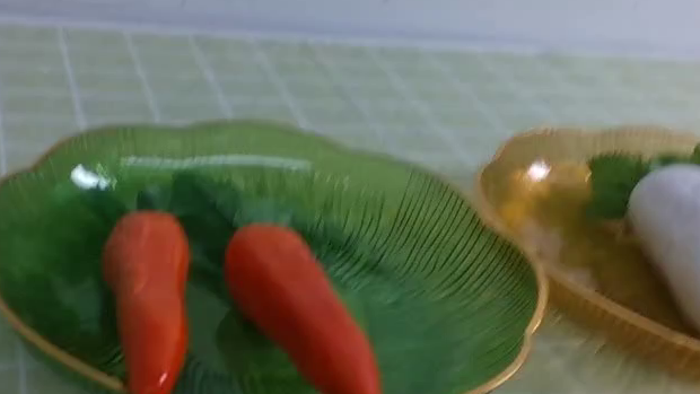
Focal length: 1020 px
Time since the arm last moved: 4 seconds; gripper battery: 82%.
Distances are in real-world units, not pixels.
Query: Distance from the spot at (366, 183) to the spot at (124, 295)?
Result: 19.2 cm
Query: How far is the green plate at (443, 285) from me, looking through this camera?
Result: 49.5 cm
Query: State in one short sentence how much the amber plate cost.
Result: I can't tell the amber plate's price from the photo.
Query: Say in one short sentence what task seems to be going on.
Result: Vegetable-like items seem to be being sorted or arranged on plates.
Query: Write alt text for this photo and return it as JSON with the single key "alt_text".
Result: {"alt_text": "Two orange-red carrot-shaped items on a green plate with a gold rim, beside an amber plate holding a white item, on a pale green checked surface."}
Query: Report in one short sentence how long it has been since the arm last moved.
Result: It has been 4 seconds since the arm last moved.
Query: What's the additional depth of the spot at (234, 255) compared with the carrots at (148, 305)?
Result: 7.6 cm
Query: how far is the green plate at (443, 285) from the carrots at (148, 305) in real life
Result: 17.5 cm
